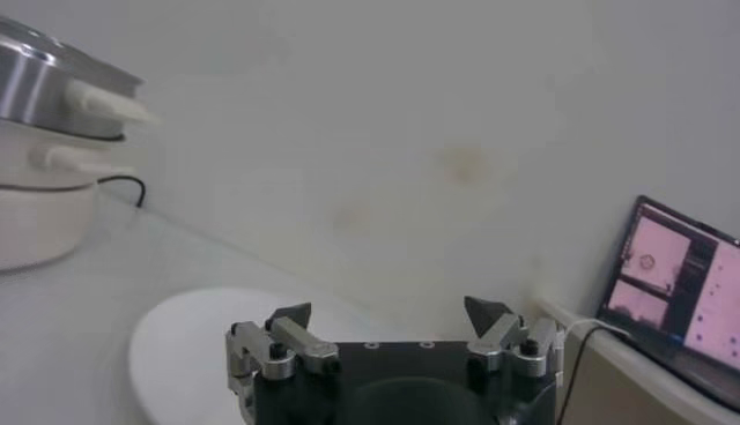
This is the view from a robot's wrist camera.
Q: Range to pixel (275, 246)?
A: 71.2 cm.
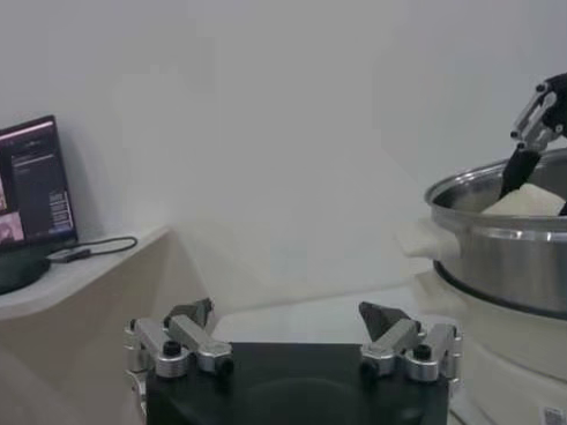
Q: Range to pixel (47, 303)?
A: 43.2 cm.
